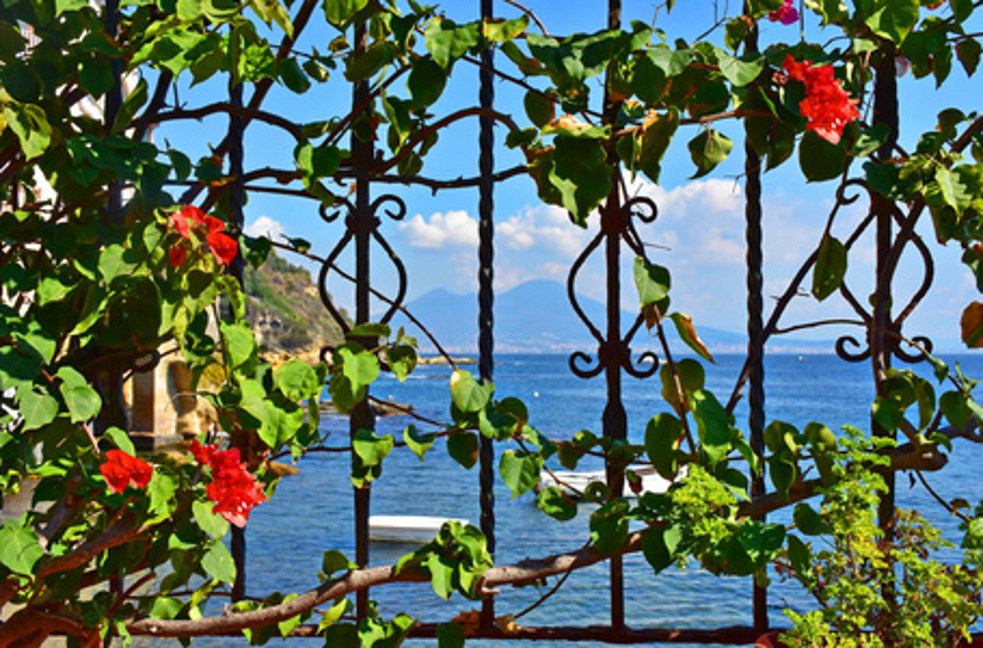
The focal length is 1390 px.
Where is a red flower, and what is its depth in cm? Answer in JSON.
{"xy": [822, 100], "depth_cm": 204.0}
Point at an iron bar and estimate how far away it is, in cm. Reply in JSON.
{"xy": [757, 331], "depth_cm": 220.0}
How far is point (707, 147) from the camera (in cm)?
209.9
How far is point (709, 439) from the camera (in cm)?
206.9
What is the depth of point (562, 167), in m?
2.032
